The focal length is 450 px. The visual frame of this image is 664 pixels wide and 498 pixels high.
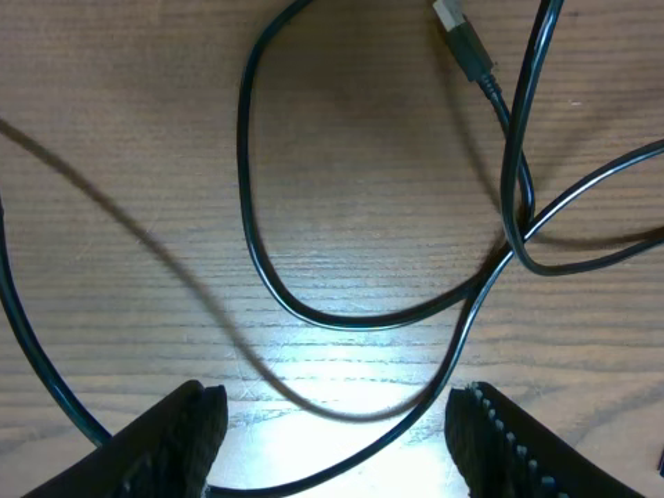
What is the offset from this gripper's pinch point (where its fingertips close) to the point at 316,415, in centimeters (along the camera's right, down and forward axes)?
(-0.8, 4.2, 10.9)

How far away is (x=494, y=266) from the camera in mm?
194

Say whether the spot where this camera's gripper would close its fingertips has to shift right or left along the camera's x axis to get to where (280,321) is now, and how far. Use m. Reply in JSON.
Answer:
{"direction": "left", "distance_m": 0.023}

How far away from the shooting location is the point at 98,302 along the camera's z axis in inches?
7.53

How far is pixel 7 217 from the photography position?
0.184 metres

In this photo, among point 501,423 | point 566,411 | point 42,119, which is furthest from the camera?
point 566,411

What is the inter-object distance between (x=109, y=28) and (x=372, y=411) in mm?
194

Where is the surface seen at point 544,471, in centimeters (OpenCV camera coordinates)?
(2.9, 3.0, 6.0)

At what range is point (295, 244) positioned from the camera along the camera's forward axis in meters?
0.191

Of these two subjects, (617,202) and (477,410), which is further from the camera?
(617,202)

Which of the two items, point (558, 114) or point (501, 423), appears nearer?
point (501, 423)

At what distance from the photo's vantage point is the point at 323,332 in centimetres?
19.8

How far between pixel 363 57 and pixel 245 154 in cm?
6.1

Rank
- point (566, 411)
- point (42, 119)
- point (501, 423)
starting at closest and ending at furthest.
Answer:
point (501, 423) < point (42, 119) < point (566, 411)

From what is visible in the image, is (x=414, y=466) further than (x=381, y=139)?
Yes

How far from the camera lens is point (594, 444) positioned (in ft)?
0.701

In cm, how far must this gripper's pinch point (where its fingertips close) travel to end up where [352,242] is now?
10.4

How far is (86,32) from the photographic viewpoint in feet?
0.571

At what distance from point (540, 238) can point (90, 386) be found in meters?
0.208

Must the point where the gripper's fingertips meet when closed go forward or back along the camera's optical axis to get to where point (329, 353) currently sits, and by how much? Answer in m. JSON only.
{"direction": "forward", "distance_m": 0.104}

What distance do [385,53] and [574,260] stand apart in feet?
0.401

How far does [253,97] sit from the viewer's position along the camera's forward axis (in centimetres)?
18.1

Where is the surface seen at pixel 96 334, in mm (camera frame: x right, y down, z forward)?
(-101, 37, 193)

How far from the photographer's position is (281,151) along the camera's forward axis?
18.5cm

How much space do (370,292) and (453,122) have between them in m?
0.080

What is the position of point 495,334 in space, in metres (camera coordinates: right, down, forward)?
(0.074, 0.038, 0.202)

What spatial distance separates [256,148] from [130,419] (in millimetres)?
132
